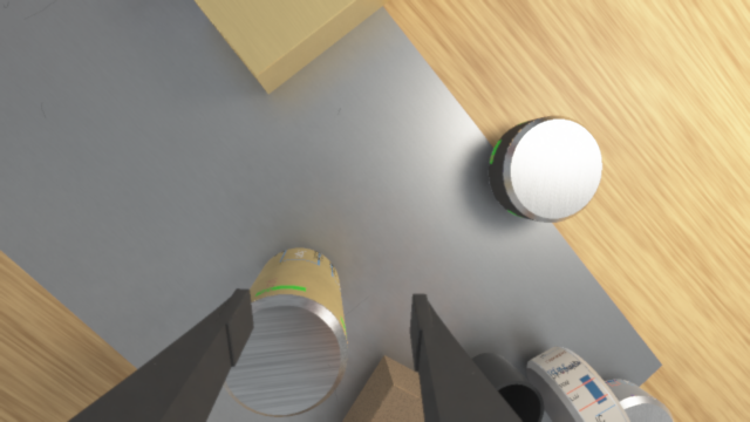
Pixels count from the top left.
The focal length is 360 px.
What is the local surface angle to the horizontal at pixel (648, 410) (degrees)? 0
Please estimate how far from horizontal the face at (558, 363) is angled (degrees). 86
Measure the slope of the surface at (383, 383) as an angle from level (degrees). 90
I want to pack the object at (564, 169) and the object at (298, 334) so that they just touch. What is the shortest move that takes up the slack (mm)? 148
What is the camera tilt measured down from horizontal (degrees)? 80
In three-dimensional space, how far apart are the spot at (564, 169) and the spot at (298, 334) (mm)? 234
